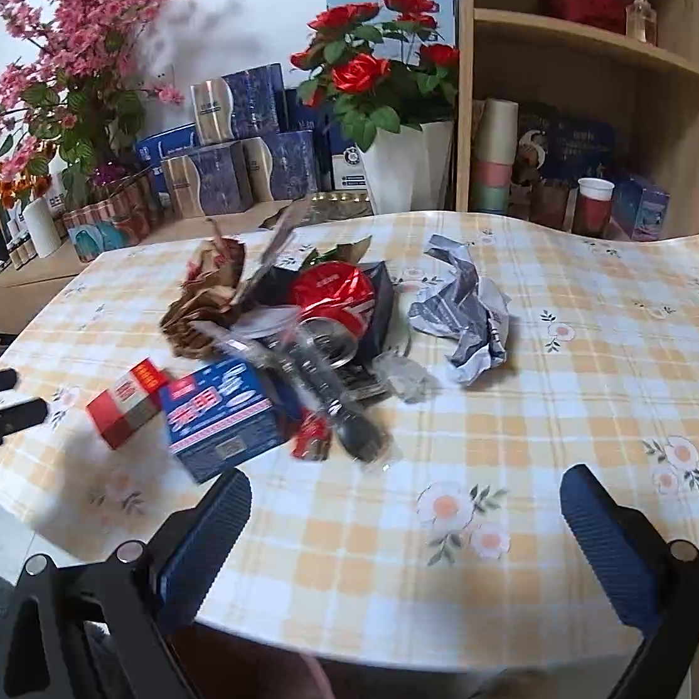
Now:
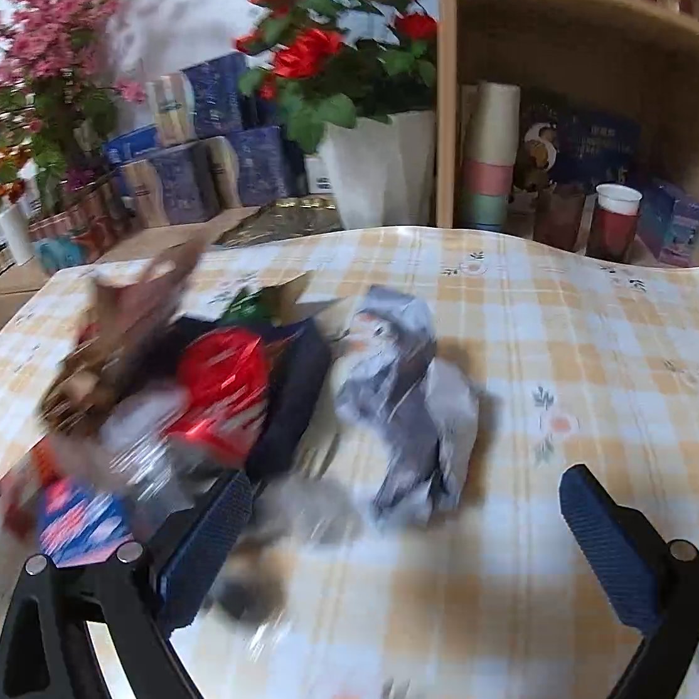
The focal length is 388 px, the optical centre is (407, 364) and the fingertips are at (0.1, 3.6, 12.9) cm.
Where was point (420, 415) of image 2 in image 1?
[474, 309]
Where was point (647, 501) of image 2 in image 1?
[629, 377]
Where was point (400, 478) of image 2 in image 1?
[469, 341]
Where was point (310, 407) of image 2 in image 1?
[388, 321]
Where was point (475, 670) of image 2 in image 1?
[532, 476]
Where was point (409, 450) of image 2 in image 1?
[473, 325]
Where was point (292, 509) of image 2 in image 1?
[390, 374]
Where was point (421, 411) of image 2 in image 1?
[475, 306]
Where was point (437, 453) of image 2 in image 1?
[489, 330]
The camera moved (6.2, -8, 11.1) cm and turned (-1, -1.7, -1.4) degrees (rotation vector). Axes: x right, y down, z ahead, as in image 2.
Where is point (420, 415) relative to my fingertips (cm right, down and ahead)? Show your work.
Match in image 1: (474, 309)
Lens distortion: small
Corrected for the turn = (474, 309) rotated by (1, 1.7, 1.4) degrees = (488, 304)
Parallax in y = 304 − 415 = -111 px
Pixels from centre = 304 − 364 = -60 px
Depth = (focal length × move down − pixels from centre × move ahead) ÷ parallax = (388 × (-8) − (-60) × 11.1) ÷ (-111) = (-3104 − (-666)) ÷ (-111) = -2438 ÷ (-111) = 22.0 cm
Right of the camera = (x − centre x) × depth ÷ focal length = (420 − 407) × 22.0 ÷ 388 = 0.7 cm
Down from the camera = (y − centre y) × depth ÷ focal length = (415 − 364) × 22.0 ÷ 388 = 2.9 cm
From the fingertips = (right, down, depth) − fingertips = (0.7, 2.9, 22.0) − (0.1, 3.6, 12.9) = (0.6, -0.7, 9.1) cm
Between the fingers? no
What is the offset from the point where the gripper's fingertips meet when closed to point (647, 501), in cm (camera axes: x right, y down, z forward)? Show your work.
Match in image 1: (629, 377)
Lens distortion: too large to triangulate
Depth ≈ 21.5 cm
Right of the camera ≈ 16.4 cm
Down from the camera ≈ 9.4 cm
From the fingertips = (right, down, depth) − fingertips = (16.4, 9.4, 21.5) − (0.1, 3.6, 12.9) = (16.3, 5.8, 8.6) cm
Between the fingers? no
